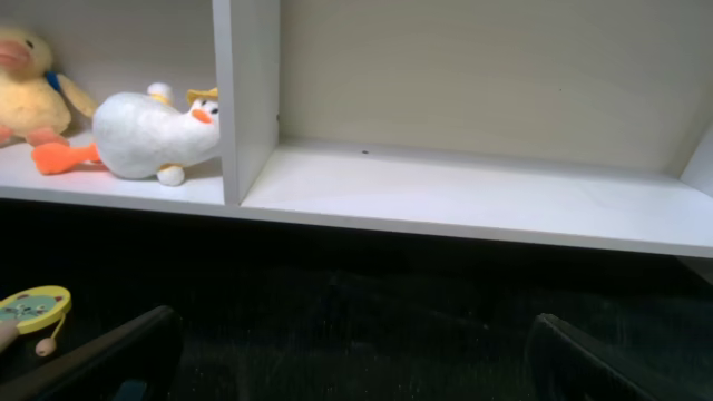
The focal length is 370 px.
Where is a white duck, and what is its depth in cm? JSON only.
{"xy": [154, 139], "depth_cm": 30.2}
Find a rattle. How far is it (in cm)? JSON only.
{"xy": [36, 307], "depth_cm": 28.4}
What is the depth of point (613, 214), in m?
0.366
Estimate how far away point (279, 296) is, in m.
0.345
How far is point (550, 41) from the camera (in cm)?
42.6
